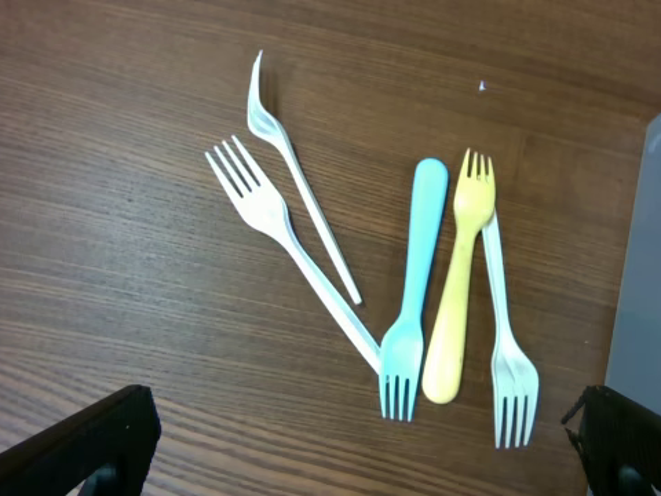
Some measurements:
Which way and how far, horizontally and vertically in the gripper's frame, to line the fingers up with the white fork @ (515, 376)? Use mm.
right: 85, down: 110

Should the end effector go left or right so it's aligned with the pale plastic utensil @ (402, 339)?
right

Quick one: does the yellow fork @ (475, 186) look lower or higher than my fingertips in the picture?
higher

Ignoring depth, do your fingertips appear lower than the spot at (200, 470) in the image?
no

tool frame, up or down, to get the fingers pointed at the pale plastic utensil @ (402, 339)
down

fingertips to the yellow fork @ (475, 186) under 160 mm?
no

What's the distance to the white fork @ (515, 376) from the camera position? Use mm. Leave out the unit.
262

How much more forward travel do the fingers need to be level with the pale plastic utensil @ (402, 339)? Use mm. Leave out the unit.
141

